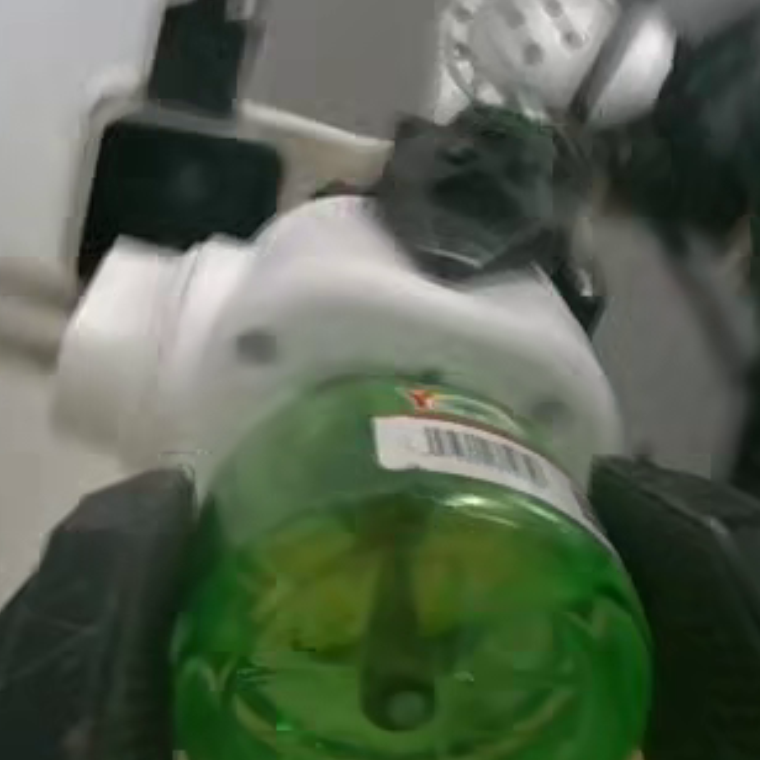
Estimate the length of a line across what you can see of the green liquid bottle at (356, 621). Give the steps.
Actual size ~ 3.8 cm
Opposite edges: (192, 589), (649, 680)
Size in the image = sqrt((649 - 192)**2 + (680 - 589)**2) = 466 px
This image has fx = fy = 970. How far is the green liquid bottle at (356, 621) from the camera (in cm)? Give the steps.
Depth = focal length * actual size / size in the image = 970 * 3.8 / 466 = 7.9 cm
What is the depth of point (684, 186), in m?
0.279
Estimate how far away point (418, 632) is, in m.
0.079
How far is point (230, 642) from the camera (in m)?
0.079
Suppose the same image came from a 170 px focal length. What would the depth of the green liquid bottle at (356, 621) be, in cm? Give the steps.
Depth = focal length * actual size / size in the image = 170 * 3.8 / 466 = 1.4 cm
